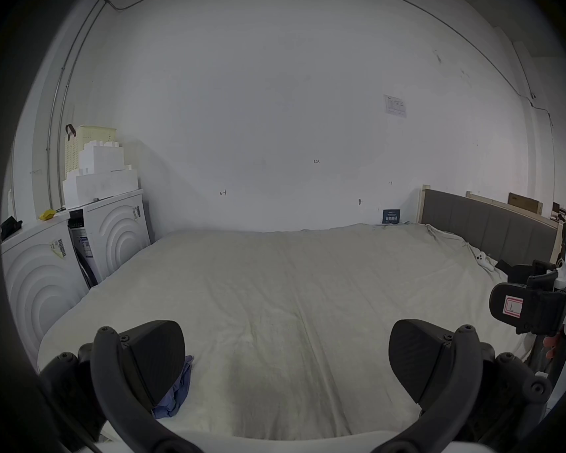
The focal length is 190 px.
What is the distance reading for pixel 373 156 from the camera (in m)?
1.232

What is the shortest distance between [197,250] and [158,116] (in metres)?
1.054

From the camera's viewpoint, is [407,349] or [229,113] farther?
[229,113]

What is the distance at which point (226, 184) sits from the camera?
4.017ft

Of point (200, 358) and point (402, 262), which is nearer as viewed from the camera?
point (200, 358)

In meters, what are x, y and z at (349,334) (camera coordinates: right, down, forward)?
(0.172, 0.280, 0.414)

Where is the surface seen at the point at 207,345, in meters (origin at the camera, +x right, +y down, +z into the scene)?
(-0.189, 0.292, 0.378)

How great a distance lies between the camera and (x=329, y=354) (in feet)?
1.181

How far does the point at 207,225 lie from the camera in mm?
1289

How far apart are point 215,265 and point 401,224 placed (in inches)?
53.36

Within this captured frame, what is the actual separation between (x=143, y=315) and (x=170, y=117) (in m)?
1.287

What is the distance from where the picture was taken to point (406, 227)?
3.879 ft

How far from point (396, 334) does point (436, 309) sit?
0.602 meters

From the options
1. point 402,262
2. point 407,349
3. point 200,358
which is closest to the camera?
point 407,349

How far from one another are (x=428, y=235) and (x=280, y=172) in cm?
109.3

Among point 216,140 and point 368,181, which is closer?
point 216,140

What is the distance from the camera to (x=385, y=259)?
2.580ft

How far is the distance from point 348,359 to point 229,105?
4.717ft

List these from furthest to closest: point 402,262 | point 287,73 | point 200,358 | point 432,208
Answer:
1. point 432,208
2. point 287,73
3. point 402,262
4. point 200,358

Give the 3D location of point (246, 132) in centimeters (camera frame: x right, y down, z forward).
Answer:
(-24.5, -62.6, 114.0)

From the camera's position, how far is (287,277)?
0.689m

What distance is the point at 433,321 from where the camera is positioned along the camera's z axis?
39.2 cm

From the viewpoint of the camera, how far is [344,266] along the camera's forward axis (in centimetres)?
74.8
